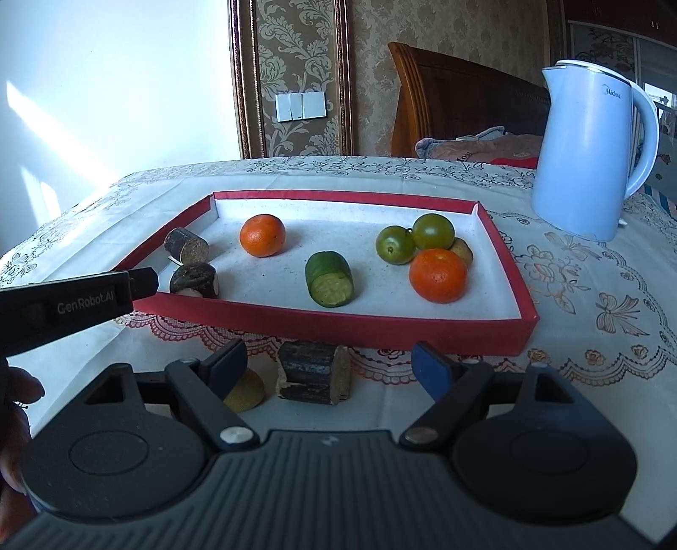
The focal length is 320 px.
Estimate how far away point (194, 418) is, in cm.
6.2
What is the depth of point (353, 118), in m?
1.065
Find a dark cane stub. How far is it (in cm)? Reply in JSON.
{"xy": [315, 372], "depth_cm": 14.7}
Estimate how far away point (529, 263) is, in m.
0.265
